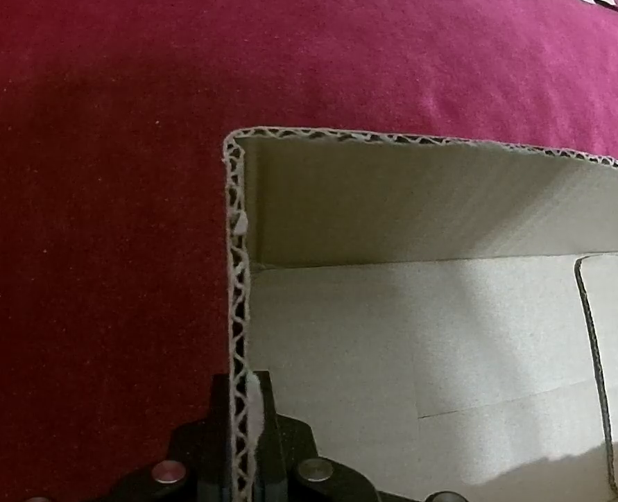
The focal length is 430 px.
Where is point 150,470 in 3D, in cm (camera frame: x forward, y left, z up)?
(7.2, 3.0, -4.4)

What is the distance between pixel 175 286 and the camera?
0.135 metres

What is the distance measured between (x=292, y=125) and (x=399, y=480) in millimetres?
140

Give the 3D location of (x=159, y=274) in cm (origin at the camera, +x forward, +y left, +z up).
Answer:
(13.6, 5.0, -0.8)

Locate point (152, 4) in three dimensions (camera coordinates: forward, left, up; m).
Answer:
(0.195, 0.079, 0.138)

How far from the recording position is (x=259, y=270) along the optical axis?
0.143 meters

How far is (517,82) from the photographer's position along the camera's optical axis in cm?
21.5

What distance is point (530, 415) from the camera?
14.1 centimetres

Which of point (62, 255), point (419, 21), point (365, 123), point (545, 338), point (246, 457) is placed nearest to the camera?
point (246, 457)

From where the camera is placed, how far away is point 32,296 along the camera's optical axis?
0.407 feet

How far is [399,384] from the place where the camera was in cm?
13.6

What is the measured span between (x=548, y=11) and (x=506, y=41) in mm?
100

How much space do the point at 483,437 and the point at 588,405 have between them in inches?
2.35

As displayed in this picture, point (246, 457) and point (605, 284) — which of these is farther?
point (605, 284)

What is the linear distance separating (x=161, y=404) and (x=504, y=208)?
0.122 metres

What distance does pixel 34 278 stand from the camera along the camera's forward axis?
0.127m

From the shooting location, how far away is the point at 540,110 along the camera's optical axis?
209 mm

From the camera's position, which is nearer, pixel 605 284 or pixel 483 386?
pixel 483 386

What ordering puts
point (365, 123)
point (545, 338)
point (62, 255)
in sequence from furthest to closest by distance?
point (365, 123), point (545, 338), point (62, 255)

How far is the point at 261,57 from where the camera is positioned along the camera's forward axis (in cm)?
18.5

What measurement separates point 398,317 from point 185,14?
18.1 centimetres

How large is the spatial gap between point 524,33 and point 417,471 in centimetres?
27.5

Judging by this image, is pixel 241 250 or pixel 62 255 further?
pixel 62 255
